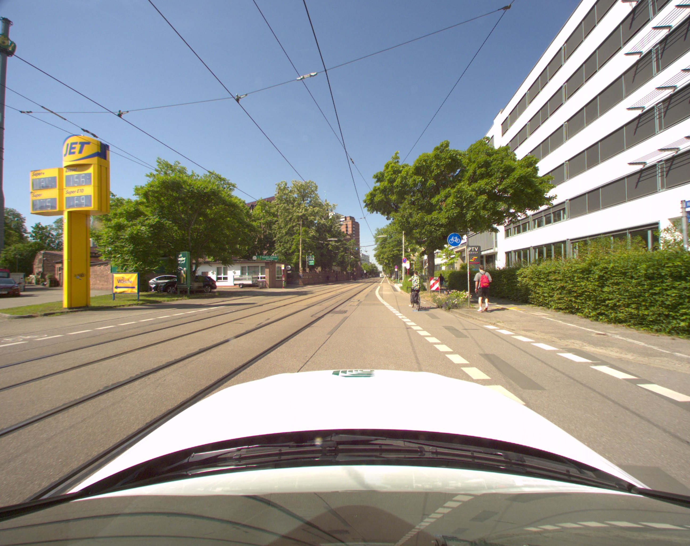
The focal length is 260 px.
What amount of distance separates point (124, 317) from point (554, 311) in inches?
671

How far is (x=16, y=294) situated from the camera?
19.5 meters

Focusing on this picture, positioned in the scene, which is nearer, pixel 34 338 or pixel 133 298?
pixel 34 338

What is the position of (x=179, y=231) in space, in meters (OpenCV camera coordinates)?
(-15.39, -3.60, 23.25)

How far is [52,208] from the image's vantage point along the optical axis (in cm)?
1237

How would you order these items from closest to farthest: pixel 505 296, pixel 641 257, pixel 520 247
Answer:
pixel 641 257
pixel 505 296
pixel 520 247

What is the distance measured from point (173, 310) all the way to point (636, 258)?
17.7 metres

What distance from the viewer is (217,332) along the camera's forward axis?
718cm

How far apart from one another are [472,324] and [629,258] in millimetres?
4103

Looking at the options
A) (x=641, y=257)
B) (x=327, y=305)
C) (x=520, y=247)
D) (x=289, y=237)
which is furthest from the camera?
(x=289, y=237)

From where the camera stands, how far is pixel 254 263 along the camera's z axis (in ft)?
109

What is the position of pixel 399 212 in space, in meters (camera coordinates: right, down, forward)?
(2.77, -3.22, 14.35)

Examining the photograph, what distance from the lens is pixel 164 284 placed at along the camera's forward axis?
22.5m

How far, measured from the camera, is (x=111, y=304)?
13.7 meters

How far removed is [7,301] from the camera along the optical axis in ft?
55.5

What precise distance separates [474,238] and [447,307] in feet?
110

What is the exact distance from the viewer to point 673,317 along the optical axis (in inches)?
226

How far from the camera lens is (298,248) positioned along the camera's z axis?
159 feet

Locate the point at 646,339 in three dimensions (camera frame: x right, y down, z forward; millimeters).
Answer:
(6266, 1410, 5455)

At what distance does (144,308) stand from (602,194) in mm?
28671

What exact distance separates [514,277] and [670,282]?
7228 millimetres

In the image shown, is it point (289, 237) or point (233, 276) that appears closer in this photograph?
point (233, 276)

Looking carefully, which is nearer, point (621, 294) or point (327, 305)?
point (621, 294)
